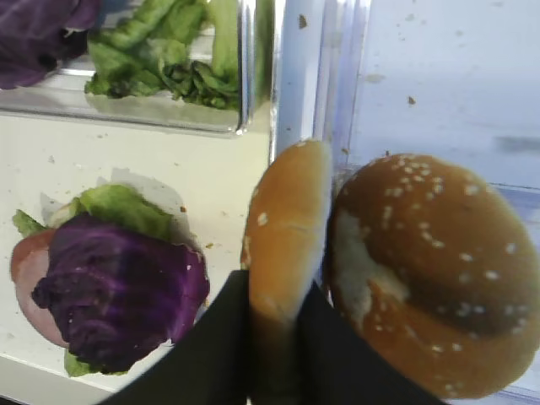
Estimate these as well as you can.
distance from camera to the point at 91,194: 227 millimeters
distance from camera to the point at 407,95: 187 millimeters
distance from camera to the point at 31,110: 226 millimeters
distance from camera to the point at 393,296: 109 millimeters
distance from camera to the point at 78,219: 213 millimeters
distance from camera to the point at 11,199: 273 millimeters
